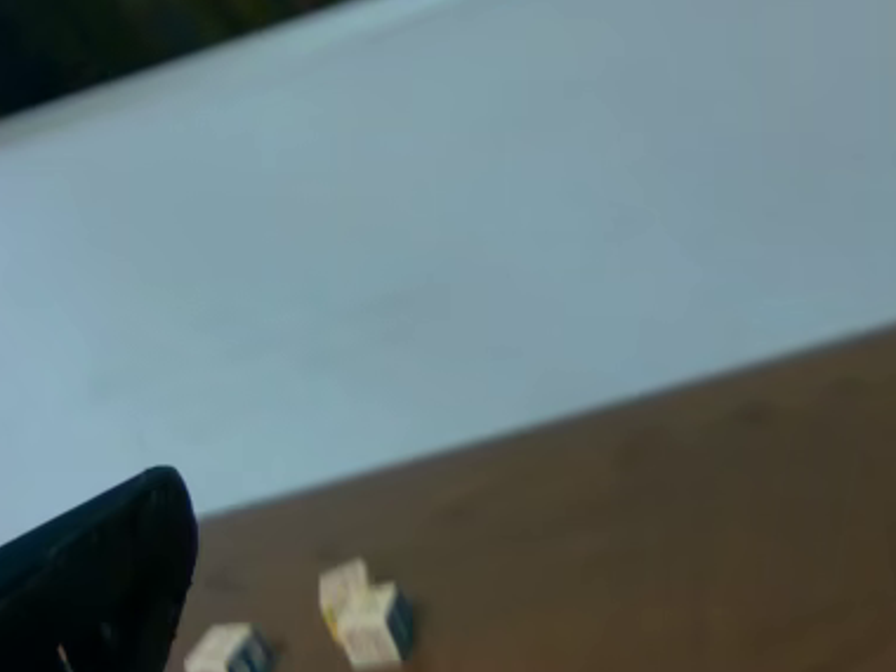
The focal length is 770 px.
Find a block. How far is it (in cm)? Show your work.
Pixel: (378, 633)
Endpoints: (337, 633), (411, 620)
Size in pixels = √((411 - 337)² + (633 - 620)²) = 75 px
Physical size ≈ 4.2 cm
Distance = focal length × physical size / size in pixels = 770 × 4.2 / 75 = 43.1 cm
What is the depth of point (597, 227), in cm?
60.7
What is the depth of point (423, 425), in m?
0.654
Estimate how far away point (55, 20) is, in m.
0.610
